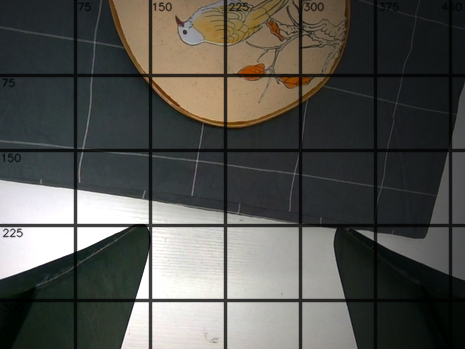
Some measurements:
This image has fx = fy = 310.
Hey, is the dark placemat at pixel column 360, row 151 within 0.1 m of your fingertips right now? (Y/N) N.
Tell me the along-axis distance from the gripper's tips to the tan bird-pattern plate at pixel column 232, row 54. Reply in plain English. The forward offset of the tan bird-pattern plate at pixel column 232, row 54 from the gripper's fingertips along the tool axis is 0.189 m.
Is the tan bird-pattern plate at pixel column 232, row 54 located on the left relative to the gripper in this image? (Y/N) Y.
